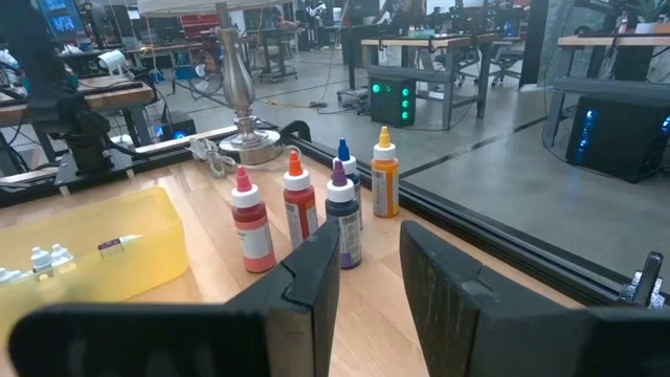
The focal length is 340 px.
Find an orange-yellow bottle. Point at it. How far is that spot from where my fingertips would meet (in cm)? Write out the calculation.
Where the fingertips would meet: at (365, 245), depth ≈ 10.9 cm
Orange-yellow bottle: at (384, 161), depth ≈ 42.7 cm
Ahead = object depth - fingertip depth = 42.7 - 10.9 = 31.8 cm
Right of the fingertips ≈ 5.5 cm
Down from the fingertips ≈ -5.2 cm
Distance = √(ahead² + right² + down²) = √(31.8² + 5.5² + (-5.2)²) = 32.7 cm
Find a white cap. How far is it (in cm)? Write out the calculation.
Location: (340, 193)
Opposite edges: (327, 191), (354, 191)
Apparent span = 354 - 327 = 27 px
Actual span ≈ 2.7 cm
Distance = focal length · actual span / apparent span = 340 · 2.7 / 27 = 34.0 cm
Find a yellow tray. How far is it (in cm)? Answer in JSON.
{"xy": [108, 279], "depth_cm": 33.0}
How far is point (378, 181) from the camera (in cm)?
44.3
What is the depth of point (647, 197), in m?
2.329
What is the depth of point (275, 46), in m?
5.142
